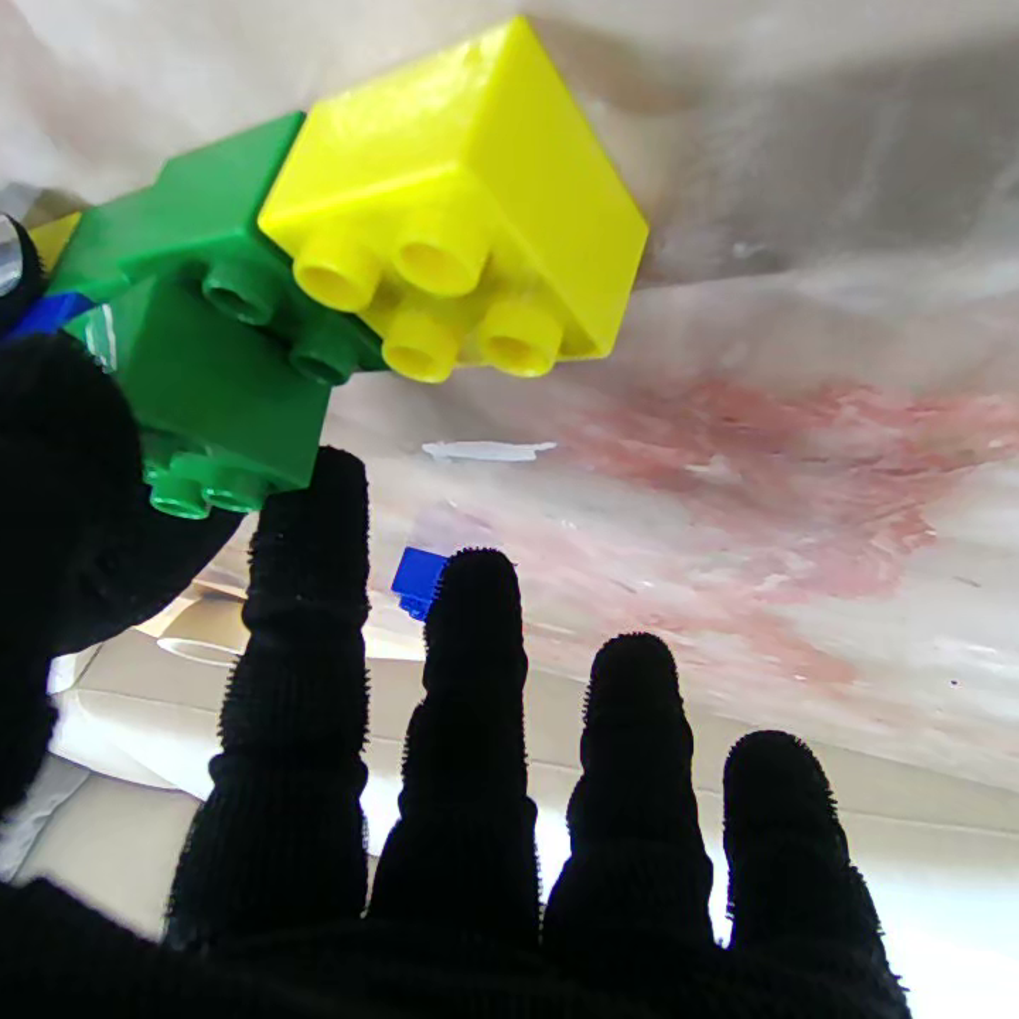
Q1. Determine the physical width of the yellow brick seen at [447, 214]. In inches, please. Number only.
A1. 1.4

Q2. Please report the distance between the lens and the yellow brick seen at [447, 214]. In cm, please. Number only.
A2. 7.7

